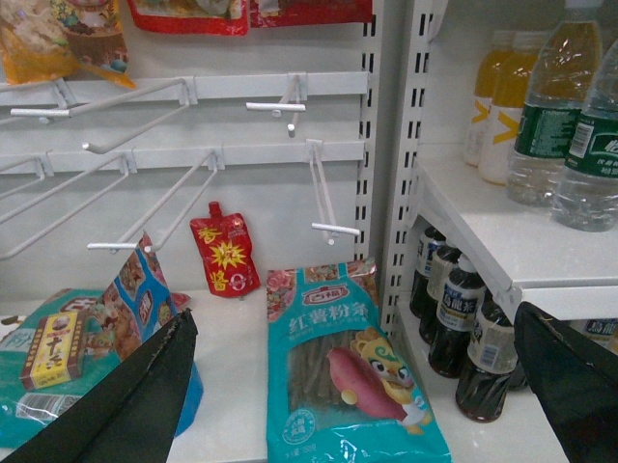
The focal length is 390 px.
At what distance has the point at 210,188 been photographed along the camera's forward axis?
2.086ft

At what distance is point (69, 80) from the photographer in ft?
1.719

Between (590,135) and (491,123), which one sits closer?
(590,135)

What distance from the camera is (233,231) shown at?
0.669 metres

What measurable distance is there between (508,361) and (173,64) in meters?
0.593

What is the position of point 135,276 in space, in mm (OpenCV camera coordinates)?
(-197, 37, 419)

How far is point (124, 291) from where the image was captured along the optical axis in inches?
15.33

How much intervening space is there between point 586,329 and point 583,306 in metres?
0.227

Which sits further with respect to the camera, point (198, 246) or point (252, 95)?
point (198, 246)

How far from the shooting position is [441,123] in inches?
24.14

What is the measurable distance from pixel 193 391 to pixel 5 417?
8.18 inches

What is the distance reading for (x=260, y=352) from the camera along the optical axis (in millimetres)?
594

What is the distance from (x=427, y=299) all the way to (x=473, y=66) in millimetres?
374

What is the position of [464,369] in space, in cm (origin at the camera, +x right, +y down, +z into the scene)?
(20.4, 17.8, 53.7)

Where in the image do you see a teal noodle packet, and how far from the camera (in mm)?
[342,376], 489 mm

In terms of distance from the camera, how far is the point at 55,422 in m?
0.064

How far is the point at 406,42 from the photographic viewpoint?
0.561 m
